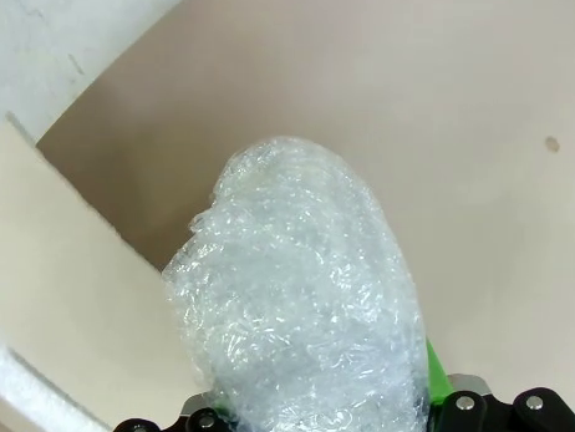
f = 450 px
(1) Pixel <147, 106> vs pixel <310, 293>: is the first one nearer the camera? Reply YES or NO.
Solution: NO.
(2) Compute the depth of pixel <459, 65> in camera coordinates. No need to be exact. Answer in a sentence.
Solution: Pixel <459, 65> sits 28 cm from the camera.
(3) Is pixel <396, 396> set back farther from the camera than pixel <461, 366>? Reply YES or NO.
Solution: NO.
